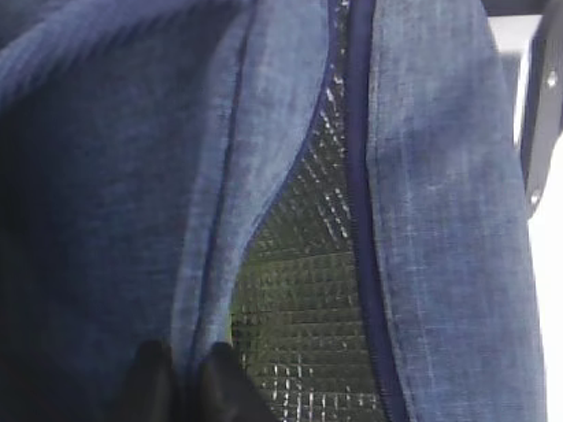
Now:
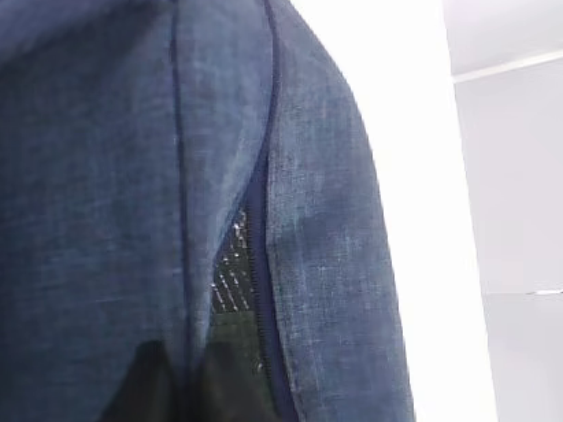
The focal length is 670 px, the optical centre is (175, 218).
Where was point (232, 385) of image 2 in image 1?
on the gripper
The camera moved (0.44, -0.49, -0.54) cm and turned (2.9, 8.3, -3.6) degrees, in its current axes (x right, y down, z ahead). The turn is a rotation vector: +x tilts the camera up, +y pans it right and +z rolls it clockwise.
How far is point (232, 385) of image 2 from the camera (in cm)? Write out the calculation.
In image 1: it moves with the camera, so can't triangulate
Depth ≈ 10.1 cm
